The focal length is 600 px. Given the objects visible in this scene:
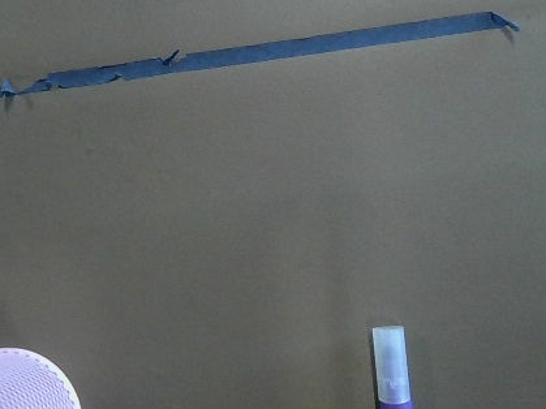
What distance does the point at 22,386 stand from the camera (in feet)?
0.92

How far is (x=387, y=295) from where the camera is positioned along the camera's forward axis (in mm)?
316

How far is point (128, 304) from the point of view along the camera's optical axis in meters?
0.32

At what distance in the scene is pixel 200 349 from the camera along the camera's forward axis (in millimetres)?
317

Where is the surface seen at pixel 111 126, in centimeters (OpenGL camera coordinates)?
(-9.0, 4.3, -33.0)

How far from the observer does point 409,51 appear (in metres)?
0.33

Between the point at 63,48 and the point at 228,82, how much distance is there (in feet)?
0.32

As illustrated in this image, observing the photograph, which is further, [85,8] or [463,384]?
[85,8]

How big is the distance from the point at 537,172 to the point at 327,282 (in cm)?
12.3

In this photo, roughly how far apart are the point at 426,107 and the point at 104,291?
0.651 feet

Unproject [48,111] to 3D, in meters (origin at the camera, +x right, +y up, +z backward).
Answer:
(-0.126, 0.052, -0.333)

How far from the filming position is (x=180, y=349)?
31.8 cm

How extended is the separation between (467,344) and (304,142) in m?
0.13

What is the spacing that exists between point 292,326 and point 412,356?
0.205ft

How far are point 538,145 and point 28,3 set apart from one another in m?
0.29

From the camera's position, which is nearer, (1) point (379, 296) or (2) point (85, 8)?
(1) point (379, 296)

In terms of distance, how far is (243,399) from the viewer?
1.031ft

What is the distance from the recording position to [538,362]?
309 mm

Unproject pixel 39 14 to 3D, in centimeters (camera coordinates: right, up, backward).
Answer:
(-13.4, 10.9, -33.8)

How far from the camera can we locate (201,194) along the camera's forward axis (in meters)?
0.33

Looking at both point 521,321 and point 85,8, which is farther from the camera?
point 85,8
